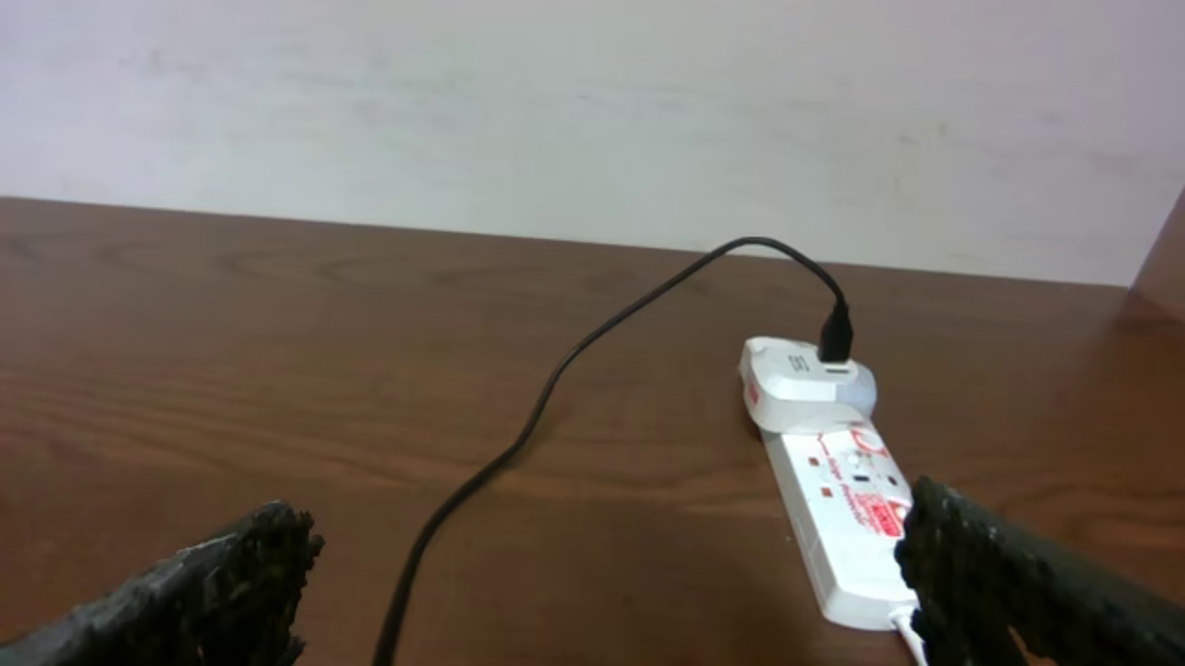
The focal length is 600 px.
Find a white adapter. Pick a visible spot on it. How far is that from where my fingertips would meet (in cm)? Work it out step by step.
Where the fingertips would meet: pixel (585, 550), depth ≈ 9.5 cm
White adapter: pixel (808, 396), depth ≈ 32.8 cm
Ahead = object depth - fingertip depth = 32.8 - 9.5 = 23.3 cm
Right of the fingertips ≈ 12.1 cm
Down from the fingertips ≈ 0.2 cm
Straight-line distance = √(ahead² + right² + down²) = √(23.3² + 12.1² + 0.2²) = 26.3 cm
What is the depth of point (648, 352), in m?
0.45
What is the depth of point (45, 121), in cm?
57.6
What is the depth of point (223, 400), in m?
0.37
